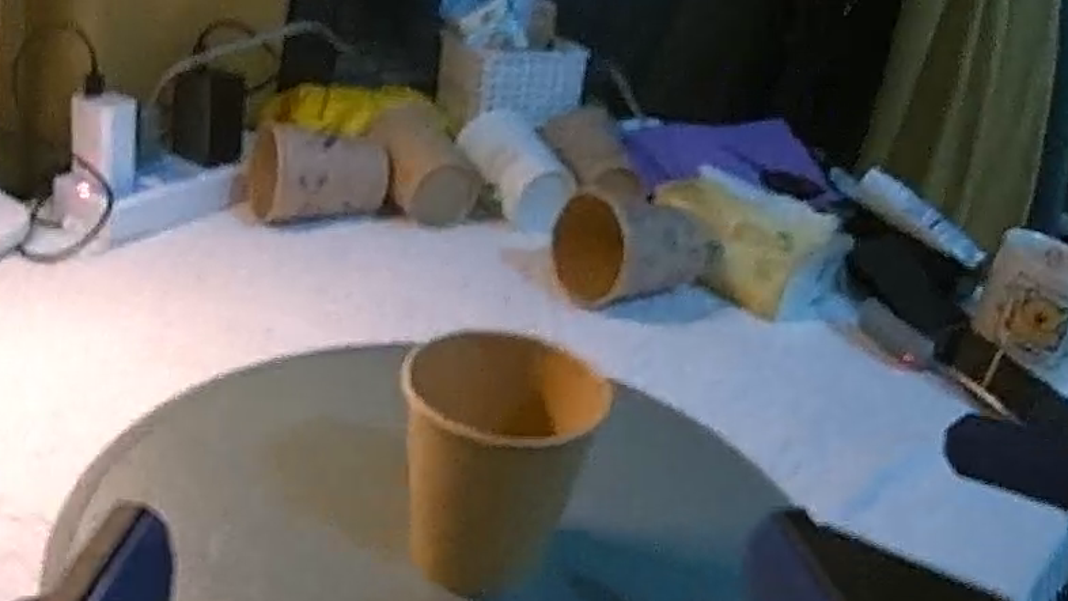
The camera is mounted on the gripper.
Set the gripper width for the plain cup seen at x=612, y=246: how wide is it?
Approx. 2.5 inches.
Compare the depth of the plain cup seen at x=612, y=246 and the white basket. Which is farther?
The white basket.
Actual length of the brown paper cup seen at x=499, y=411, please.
Approx. 3.7 inches.
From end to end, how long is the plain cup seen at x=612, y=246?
Approx. 4.0 inches.
